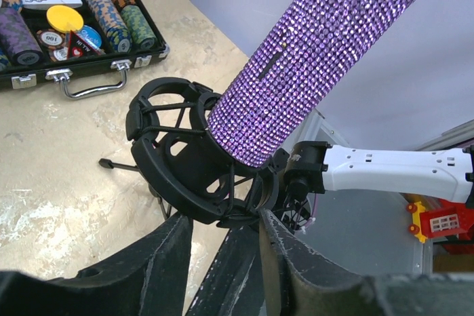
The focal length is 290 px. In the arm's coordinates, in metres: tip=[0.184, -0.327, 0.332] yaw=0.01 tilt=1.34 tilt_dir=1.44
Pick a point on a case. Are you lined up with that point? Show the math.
Case: at (20, 77)
Going straight down, the gripper lands at: (111, 273)
Error right in the picture ≈ -0.165 m
Error up in the picture ≈ 0.230 m
Picture right, in the arm's axes = (cos(yaw), sin(yaw)) = (cos(0.01), sin(0.01)) = (1.000, 0.010)
Picture up, in the arm's axes = (-sin(yaw), cos(yaw)) = (-0.010, 1.000)
Move = error right × picture right + error up × picture up = -0.165 × (1.000, 0.010) + 0.230 × (-0.010, 1.000) = (-0.167, 0.228) m
New position = tip + move = (0.184, -0.327) + (-0.167, 0.228) = (0.017, -0.099) m
Length of the move = √((-0.167)² + 0.228²) = 0.283 m
Lined up (within 0.02 m)? 0.283 ≥ 0.02, so no
